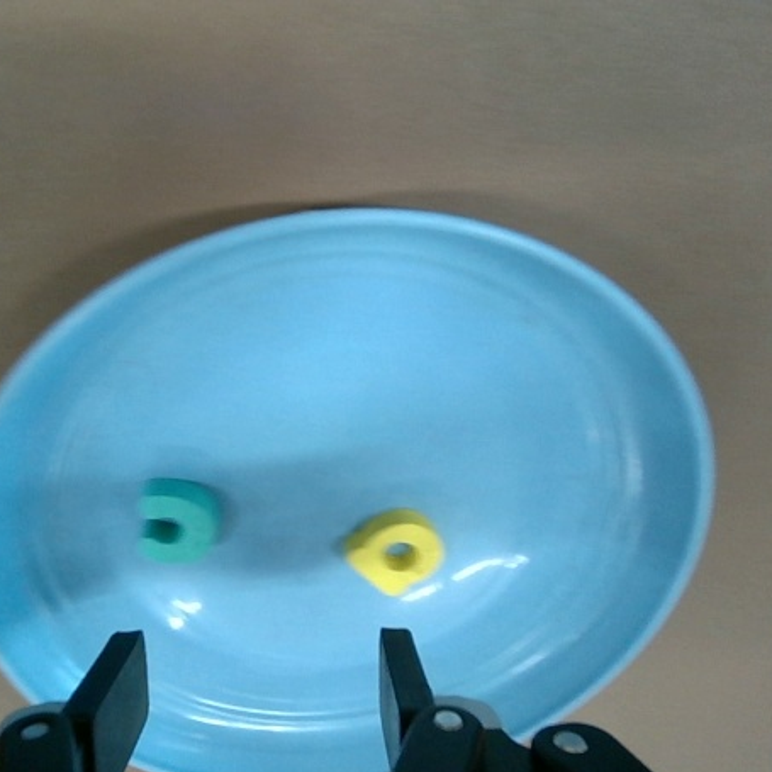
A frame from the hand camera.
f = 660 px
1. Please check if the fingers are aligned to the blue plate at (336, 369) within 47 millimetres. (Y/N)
N.
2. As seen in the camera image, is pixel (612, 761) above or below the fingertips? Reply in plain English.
Pixel (612, 761) appears below the fingertips in the camera image.
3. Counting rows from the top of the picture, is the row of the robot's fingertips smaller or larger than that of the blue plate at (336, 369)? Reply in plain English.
The row number is larger for the robot's fingertips.
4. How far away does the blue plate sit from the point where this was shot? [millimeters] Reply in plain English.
The depth of the blue plate is 170 millimetres.
